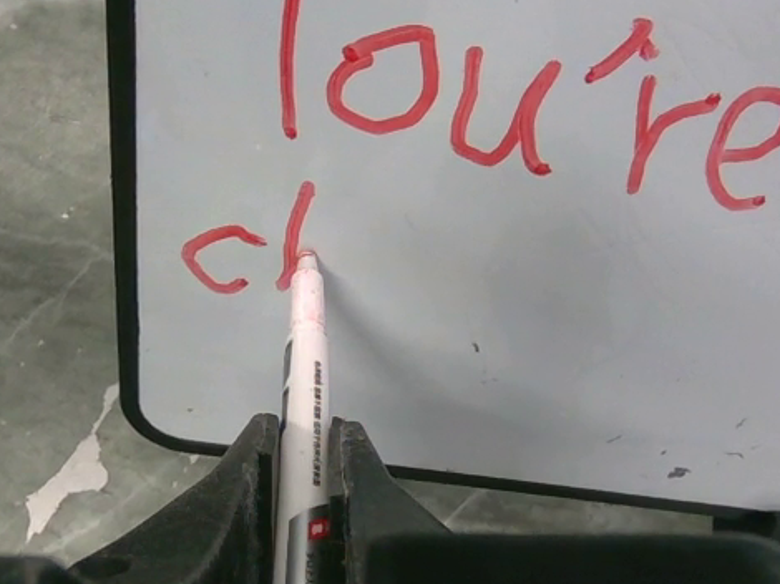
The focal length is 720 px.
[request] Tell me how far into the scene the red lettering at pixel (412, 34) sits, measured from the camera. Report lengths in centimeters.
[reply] It's roughly 14.7 centimeters from the lens.
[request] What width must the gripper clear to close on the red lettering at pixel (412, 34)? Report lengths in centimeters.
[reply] Maybe 2.3 centimeters.
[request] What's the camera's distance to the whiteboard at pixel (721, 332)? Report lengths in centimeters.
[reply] 19.9 centimeters.
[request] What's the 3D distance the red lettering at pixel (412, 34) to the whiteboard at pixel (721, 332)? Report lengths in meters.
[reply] Somewhere around 0.121 meters.
